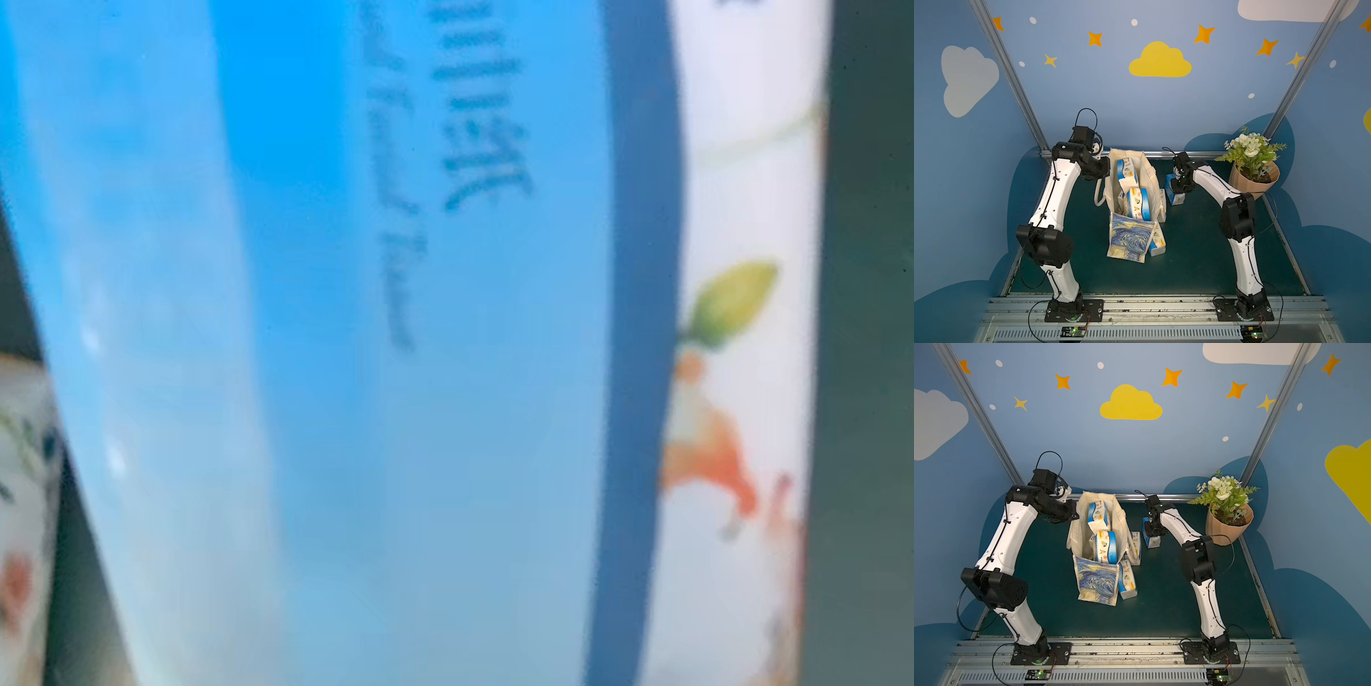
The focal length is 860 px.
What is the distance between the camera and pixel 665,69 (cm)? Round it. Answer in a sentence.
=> The depth at pixel 665,69 is 6 cm.
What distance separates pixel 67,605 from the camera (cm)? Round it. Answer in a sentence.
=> Pixel 67,605 appears at a camera distance of 16 cm.
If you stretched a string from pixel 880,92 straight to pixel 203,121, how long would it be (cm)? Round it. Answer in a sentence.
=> Measured point to point, pixel 880,92 and pixel 203,121 are 13 cm apart.
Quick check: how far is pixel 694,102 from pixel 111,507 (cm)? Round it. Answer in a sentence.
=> A straight line from pixel 694,102 to pixel 111,507 would be 5 cm long.
